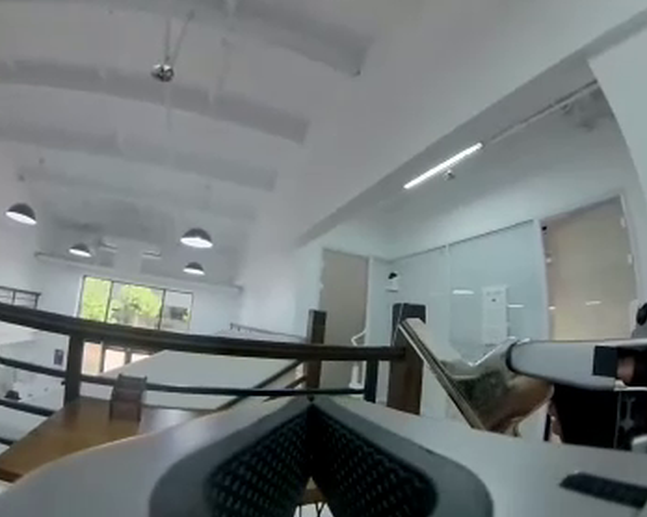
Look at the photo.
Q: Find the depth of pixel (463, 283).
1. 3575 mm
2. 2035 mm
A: 1.
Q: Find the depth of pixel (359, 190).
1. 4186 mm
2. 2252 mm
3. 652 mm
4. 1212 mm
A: 2.
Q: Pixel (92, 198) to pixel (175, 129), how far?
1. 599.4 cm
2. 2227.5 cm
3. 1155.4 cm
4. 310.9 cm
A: 4.
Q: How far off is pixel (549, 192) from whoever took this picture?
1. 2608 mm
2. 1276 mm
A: 1.
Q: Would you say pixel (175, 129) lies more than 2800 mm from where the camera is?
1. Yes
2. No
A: 1.
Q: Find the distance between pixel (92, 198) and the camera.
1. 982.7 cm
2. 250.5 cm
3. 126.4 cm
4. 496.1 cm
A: 4.
